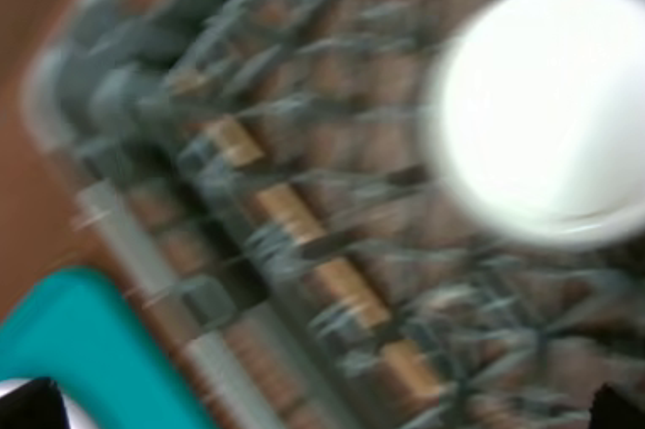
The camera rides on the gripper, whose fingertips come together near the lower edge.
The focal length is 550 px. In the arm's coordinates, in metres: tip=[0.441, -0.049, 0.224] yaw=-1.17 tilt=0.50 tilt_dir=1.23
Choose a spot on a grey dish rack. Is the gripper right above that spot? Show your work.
Grey dish rack: at (227, 76)
Spot straight below the gripper: (477, 236)
Error right in the picture ≈ -0.157 m
Error up in the picture ≈ 0.091 m
Picture right, in the arm's axes = (cos(yaw), sin(yaw)) = (cos(-1.17), sin(-1.17)) = (0.390, -0.921)
Picture up, in the arm's axes = (-sin(yaw), cos(yaw)) = (0.921, 0.390)
Move = error right × picture right + error up × picture up = -0.157 × (0.390, -0.921) + 0.091 × (0.921, 0.390) = (0.023, 0.180) m
Target = tip + move = (0.441, -0.049) + (0.023, 0.180) = (0.464, 0.131) m
Distance to move = √(0.023² + 0.180²) = 0.181 m
Lined up (within 0.02 m)? 0.181 ≥ 0.02, so no
